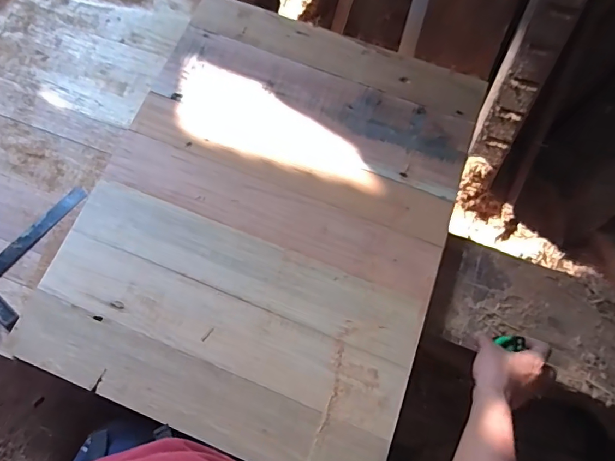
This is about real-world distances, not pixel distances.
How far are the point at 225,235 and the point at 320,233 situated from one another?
0.167 meters

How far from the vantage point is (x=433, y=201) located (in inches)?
31.55

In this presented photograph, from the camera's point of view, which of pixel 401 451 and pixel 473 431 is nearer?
pixel 473 431

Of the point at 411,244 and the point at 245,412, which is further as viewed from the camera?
the point at 411,244

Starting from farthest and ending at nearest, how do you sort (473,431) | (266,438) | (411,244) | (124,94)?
(124,94)
(411,244)
(266,438)
(473,431)

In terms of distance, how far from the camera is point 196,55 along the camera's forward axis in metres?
0.868

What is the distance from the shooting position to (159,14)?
930 mm

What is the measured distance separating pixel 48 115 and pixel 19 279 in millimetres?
327

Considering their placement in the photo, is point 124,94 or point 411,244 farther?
point 124,94

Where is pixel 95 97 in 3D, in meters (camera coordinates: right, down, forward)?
(-0.430, -0.268, 0.844)

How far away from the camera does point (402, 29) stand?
1.191 meters

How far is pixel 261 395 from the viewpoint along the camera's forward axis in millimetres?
655

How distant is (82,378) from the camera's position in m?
0.637

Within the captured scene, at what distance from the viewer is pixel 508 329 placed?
0.778 metres

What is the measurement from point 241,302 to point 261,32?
1.856ft

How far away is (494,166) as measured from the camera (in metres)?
1.251

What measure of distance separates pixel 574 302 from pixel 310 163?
524 millimetres

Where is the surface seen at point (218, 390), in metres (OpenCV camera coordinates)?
(-0.141, 0.248, 0.652)

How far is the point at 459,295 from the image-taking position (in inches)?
31.27

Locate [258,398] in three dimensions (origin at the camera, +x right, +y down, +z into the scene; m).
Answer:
(-0.077, 0.259, 0.654)

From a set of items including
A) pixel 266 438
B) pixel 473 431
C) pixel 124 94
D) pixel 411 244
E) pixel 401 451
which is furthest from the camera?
pixel 401 451

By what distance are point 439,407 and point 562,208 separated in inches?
27.75

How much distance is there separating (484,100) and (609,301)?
23.06 inches
